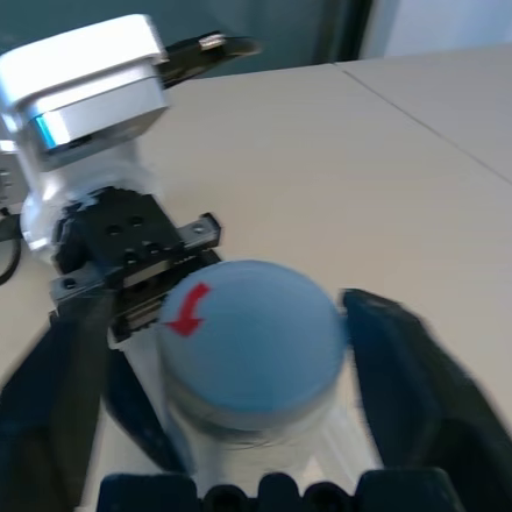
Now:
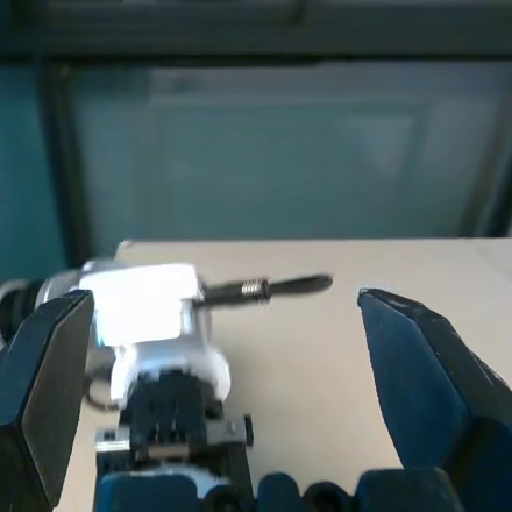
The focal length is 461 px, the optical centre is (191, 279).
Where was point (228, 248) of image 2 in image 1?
hidden
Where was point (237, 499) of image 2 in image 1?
on the gripper
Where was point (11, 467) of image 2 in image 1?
on the gripper
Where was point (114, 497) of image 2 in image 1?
on the gripper
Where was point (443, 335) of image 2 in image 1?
on the gripper
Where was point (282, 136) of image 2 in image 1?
out of view
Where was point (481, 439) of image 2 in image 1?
on the gripper
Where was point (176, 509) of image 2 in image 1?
on the gripper
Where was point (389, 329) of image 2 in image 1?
on the gripper
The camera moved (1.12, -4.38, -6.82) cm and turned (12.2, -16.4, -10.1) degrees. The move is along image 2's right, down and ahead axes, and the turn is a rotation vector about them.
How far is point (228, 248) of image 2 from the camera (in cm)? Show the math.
In image 1: hidden, so can't triangulate
Depth ≈ 72.2 cm
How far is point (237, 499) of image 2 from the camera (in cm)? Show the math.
In image 1: it moves with the camera, so can't triangulate
Depth ≈ 6.3 cm
